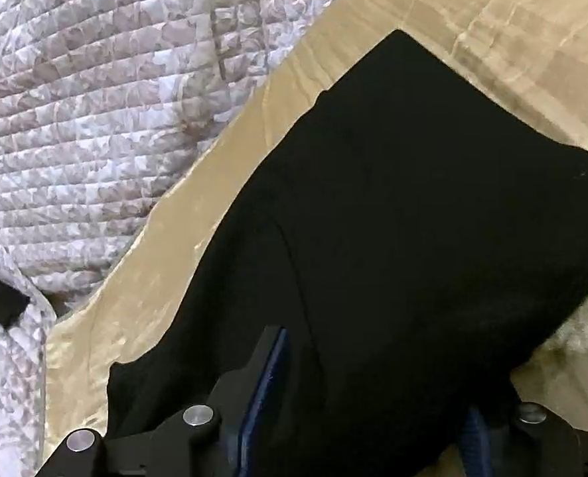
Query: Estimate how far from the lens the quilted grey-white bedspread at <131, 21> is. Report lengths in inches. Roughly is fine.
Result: 17 inches
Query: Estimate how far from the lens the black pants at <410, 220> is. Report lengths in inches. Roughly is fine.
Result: 5 inches
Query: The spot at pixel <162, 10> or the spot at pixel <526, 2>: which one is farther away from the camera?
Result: the spot at pixel <162, 10>
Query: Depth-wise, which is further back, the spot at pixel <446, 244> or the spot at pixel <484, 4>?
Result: the spot at pixel <484, 4>
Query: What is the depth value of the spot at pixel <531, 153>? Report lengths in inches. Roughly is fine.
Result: 5 inches
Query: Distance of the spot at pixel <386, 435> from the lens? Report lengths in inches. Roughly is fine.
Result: 4 inches
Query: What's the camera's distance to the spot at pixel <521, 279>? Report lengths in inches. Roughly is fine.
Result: 4 inches
